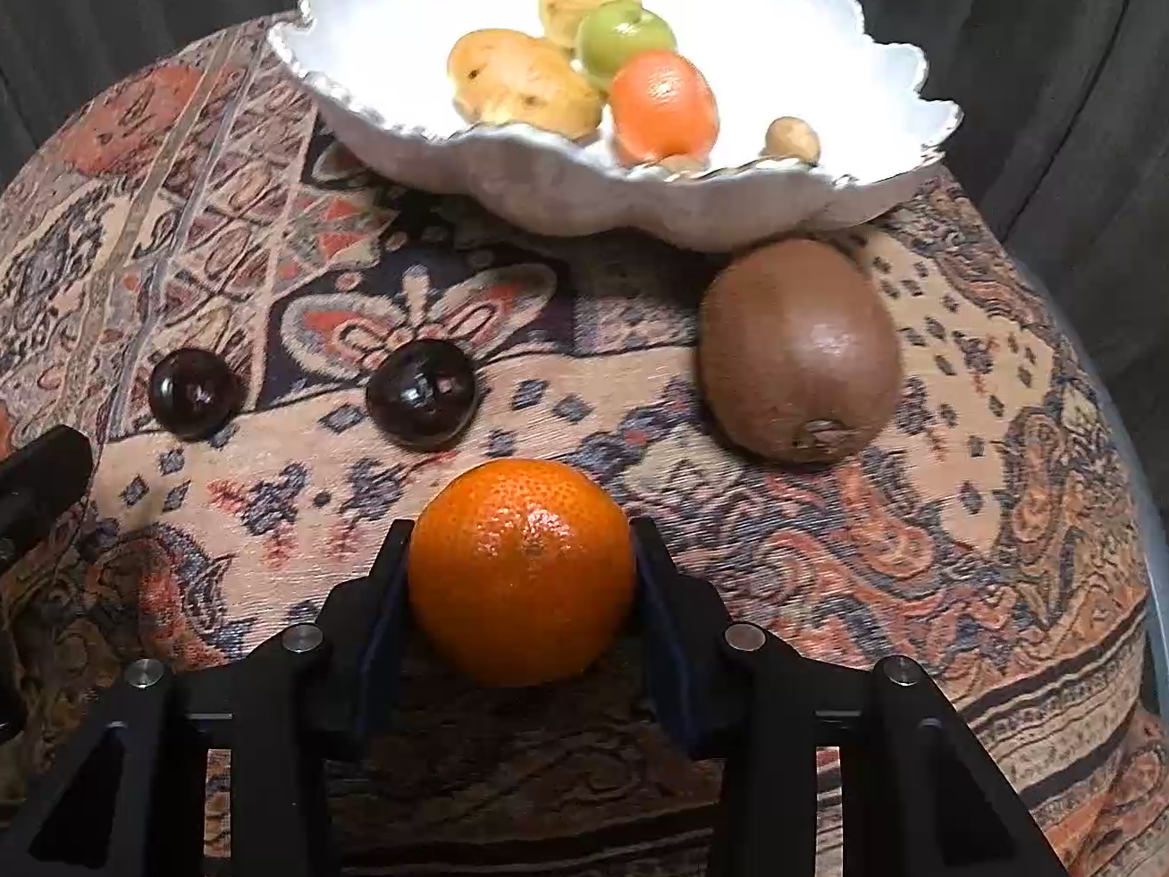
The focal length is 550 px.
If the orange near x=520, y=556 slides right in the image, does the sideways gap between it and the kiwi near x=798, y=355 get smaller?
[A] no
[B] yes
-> B
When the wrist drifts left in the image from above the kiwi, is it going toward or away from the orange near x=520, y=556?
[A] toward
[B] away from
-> A
